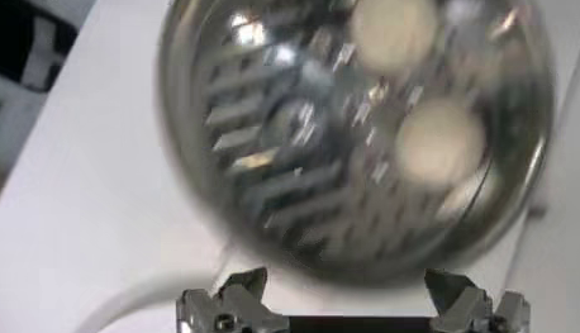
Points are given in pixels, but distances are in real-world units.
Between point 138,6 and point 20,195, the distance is 24.6 cm.
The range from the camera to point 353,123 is 37.0 cm.
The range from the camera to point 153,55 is 49.3 cm.
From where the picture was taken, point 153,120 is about 48.7 cm away.
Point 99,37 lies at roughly 49.2 cm from the camera.
